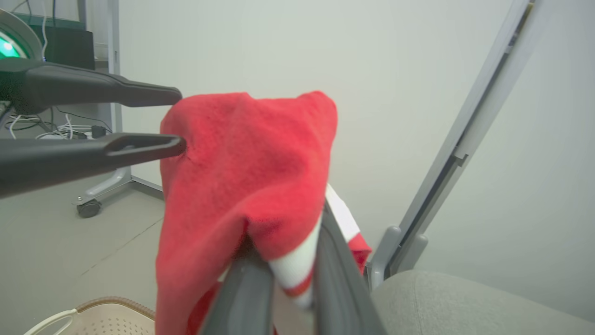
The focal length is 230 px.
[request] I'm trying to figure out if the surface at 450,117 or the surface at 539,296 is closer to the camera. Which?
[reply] surface at 450,117
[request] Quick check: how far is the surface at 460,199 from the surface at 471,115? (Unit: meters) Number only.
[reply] 0.224
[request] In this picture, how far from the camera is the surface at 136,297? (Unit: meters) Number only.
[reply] 0.554
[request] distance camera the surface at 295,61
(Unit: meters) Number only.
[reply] 0.576
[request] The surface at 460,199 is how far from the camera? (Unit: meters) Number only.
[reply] 0.600
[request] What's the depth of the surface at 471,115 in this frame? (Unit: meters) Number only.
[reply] 0.526
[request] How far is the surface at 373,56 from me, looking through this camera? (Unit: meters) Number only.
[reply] 0.531
